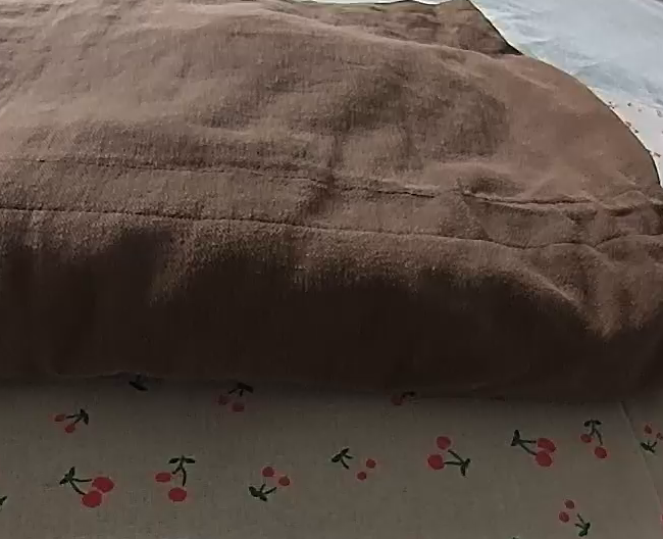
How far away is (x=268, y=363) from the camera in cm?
18.8

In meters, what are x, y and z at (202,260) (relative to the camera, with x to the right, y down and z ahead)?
(-0.037, -0.003, 0.178)

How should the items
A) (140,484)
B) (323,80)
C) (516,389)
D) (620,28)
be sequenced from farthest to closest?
1. (620,28)
2. (323,80)
3. (516,389)
4. (140,484)

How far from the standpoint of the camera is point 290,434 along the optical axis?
20.3 centimetres

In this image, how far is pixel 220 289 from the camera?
0.18m

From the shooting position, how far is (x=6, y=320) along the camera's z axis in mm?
169

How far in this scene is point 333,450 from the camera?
20.0 cm

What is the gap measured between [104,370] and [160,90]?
0.447 ft

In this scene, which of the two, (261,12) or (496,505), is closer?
(496,505)

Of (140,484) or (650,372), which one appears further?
(650,372)

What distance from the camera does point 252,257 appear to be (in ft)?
0.59

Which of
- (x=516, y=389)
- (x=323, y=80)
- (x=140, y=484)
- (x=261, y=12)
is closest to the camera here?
(x=140, y=484)

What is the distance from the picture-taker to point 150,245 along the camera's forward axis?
179 mm

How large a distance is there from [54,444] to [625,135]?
283 millimetres

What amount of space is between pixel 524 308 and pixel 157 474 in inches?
5.03

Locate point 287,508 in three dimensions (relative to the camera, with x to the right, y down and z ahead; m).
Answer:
(-0.013, 0.073, 0.181)

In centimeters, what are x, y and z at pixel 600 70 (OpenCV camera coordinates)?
(25.5, -19.7, 54.0)

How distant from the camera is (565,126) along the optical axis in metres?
0.30

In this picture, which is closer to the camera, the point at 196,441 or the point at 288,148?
the point at 196,441

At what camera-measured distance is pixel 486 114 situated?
1.015ft

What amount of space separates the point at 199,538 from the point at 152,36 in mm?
257

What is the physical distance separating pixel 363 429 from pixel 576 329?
80 mm

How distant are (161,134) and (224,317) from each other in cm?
8.1
